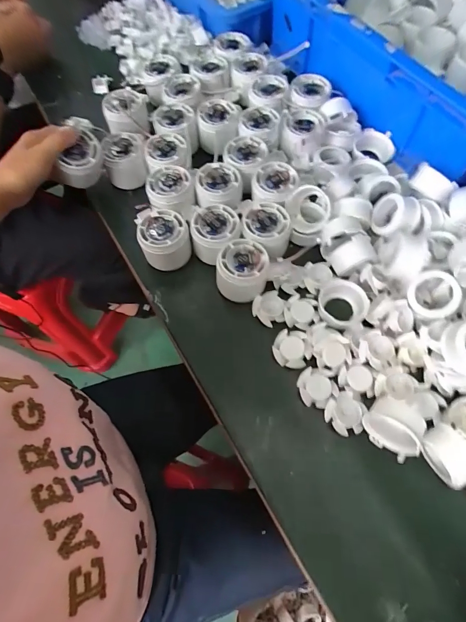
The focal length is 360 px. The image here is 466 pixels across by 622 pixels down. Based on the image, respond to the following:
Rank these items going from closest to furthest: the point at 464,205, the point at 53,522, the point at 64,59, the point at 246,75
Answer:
the point at 53,522
the point at 464,205
the point at 246,75
the point at 64,59

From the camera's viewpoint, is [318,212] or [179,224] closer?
[179,224]

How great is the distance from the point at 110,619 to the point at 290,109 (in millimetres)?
556

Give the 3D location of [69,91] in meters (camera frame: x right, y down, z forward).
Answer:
(-0.267, -0.359, 0.588)

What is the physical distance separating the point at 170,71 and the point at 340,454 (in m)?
0.559

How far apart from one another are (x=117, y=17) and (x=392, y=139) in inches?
20.48

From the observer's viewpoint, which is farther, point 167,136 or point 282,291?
point 167,136

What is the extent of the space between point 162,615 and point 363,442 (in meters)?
0.332

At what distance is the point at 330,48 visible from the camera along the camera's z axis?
0.507 m

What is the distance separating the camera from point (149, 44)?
1.989ft

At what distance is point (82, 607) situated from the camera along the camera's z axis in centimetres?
19.4

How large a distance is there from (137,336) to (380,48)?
3.448 ft

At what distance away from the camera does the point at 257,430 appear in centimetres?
42.0

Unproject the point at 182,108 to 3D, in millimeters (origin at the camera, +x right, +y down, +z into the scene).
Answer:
(-69, -277, 492)

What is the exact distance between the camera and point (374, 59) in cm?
44.0

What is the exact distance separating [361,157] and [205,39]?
0.328 metres

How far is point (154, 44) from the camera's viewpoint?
59.7 centimetres

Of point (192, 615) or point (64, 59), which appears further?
point (64, 59)

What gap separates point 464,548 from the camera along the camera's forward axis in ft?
1.144

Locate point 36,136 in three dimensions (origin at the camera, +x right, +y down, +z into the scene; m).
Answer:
(-0.223, -0.198, 0.409)

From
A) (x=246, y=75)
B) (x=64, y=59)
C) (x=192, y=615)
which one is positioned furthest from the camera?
(x=64, y=59)

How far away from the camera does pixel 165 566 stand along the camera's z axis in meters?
0.474

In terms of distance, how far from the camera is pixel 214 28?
0.581m
